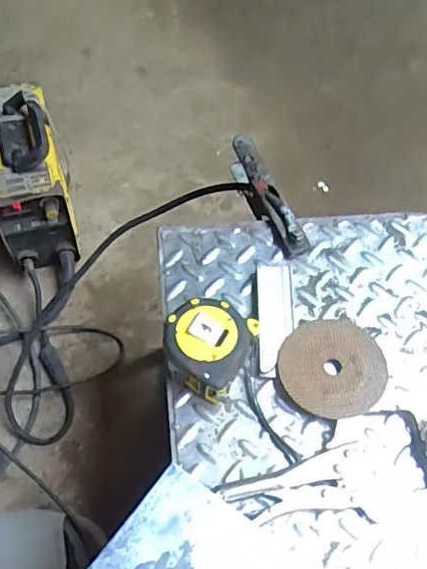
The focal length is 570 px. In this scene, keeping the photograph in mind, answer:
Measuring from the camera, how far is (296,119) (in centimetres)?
115.9

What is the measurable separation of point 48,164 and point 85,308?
0.745ft

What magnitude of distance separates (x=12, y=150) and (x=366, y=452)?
608mm

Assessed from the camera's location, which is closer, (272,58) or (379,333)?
(379,333)

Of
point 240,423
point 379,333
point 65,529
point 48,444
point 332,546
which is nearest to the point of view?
point 332,546

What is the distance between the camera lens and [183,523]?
1.282ft

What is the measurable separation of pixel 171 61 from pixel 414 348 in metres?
0.89

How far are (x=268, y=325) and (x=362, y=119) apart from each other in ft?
2.48

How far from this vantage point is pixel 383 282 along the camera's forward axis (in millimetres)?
586

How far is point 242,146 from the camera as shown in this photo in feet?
2.14

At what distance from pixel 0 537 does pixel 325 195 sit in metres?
0.75

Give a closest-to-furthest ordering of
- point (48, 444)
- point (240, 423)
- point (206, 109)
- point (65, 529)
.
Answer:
point (240, 423) → point (65, 529) → point (48, 444) → point (206, 109)

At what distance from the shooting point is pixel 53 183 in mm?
804

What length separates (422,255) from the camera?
0.60 metres

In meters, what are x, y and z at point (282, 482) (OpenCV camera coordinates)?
(0.058, 0.168, 0.463)

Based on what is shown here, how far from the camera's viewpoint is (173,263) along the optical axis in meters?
0.59

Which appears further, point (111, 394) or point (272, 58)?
point (272, 58)

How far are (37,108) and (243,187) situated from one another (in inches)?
13.99

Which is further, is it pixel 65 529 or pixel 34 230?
pixel 34 230

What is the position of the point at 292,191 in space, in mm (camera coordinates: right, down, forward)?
(143, -163, 1046)

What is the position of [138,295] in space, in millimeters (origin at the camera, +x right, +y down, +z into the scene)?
(-118, 20, 893)

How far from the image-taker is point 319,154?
3.628ft

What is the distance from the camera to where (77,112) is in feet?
3.72
